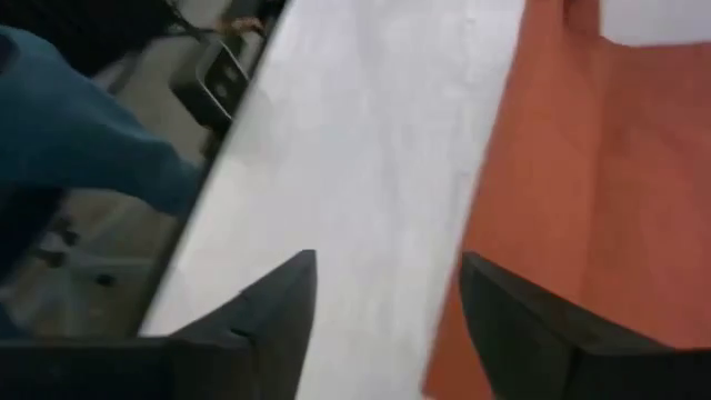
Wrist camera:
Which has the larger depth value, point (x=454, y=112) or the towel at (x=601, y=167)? Point (x=454, y=112).
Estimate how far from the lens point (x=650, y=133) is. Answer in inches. 7.6 inches.
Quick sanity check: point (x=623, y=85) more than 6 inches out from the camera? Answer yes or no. Yes.
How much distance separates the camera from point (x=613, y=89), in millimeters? 215 millimeters.
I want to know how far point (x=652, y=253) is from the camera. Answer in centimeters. 16.1 centimeters.
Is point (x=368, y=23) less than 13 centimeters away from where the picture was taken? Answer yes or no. No.
